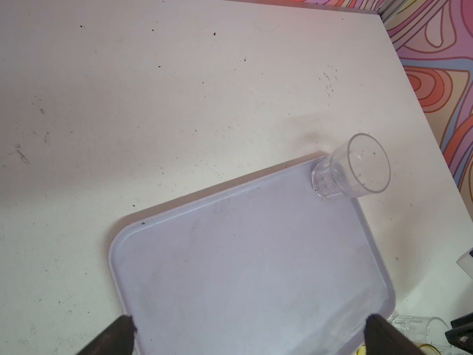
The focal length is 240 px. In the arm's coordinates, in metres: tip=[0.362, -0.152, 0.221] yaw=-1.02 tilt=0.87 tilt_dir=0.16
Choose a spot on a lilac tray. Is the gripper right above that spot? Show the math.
Lilac tray: at (250, 276)
Spot straight below the gripper: (172, 297)
Offset right in the picture ≈ 0.098 m
Offset up in the picture ≈ 0.022 m
Picture right, in the arm's axes = (cos(yaw), sin(yaw)) = (cos(-1.02), sin(-1.02)) = (0.523, -0.852)
Picture up, in the arm's axes = (-sin(yaw), cos(yaw)) = (0.852, 0.523)
Move = offset right × picture right + offset up × picture up = 0.098 × (0.523, -0.852) + 0.022 × (0.852, 0.523) = (0.070, -0.072) m
Target = tip + move = (0.362, -0.152) + (0.070, -0.072) = (0.432, -0.224) m
Length of the move = √(0.070² + (-0.072)²) = 0.100 m
Lined up (within 0.02 m)? 0.100 ≥ 0.02, so no
